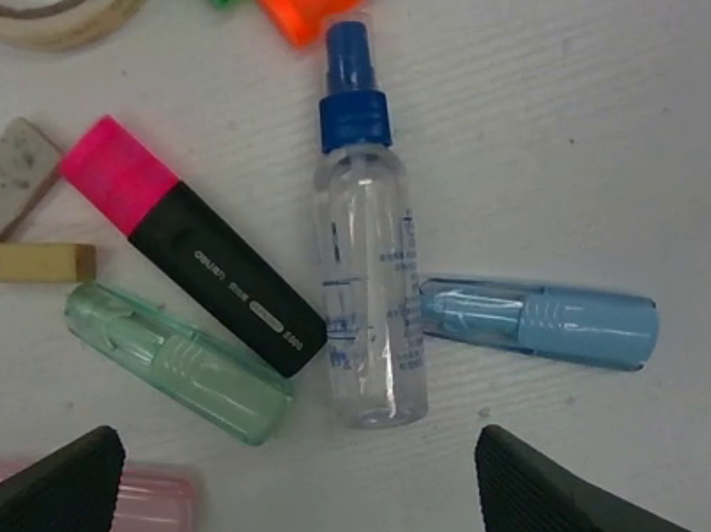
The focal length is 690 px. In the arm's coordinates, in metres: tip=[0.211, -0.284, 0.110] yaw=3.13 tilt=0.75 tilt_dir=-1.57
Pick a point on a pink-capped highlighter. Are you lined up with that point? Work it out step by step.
Pink-capped highlighter: pixel (165, 220)
Going straight down, the gripper lands at: (303, 406)
Error right in the picture ≈ -0.045 m
Error up in the picture ≈ 0.064 m
Picture right, in the arm's axes = (cos(yaw), sin(yaw)) = (cos(3.13), sin(3.13)) = (-1.000, 0.012)
Picture up, in the arm's axes = (-sin(yaw), cos(yaw)) = (-0.012, -1.000)
Move = error right · picture right + error up · picture up = -0.045 · (-1.000, 0.012) + 0.064 · (-0.012, -1.000) = (0.044, -0.065) m
New position = tip + move = (0.211, -0.284) + (0.044, -0.065) = (0.255, -0.349) m
Distance to move = √(0.044² + (-0.065)²) = 0.078 m
Lined up (within 0.02 m)? 0.078 ≥ 0.02, so no
